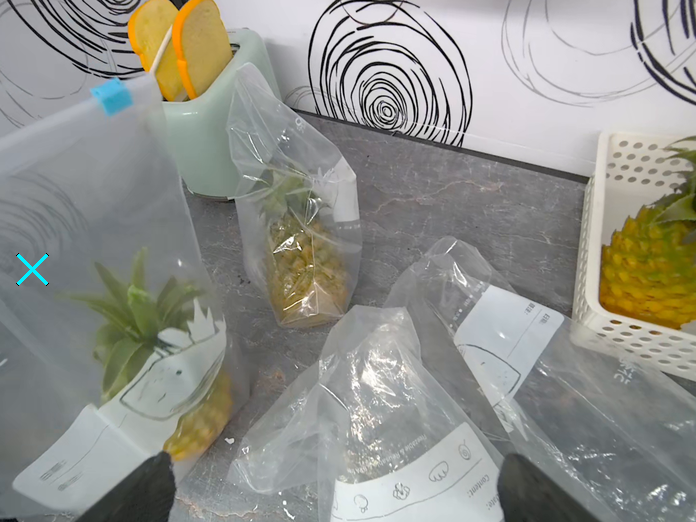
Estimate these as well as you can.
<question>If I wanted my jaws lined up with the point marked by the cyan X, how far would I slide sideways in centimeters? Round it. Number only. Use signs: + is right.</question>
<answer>-16</answer>
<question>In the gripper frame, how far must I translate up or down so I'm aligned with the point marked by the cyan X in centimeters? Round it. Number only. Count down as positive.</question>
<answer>-1</answer>
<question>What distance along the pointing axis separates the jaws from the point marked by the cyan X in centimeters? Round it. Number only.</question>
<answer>10</answer>
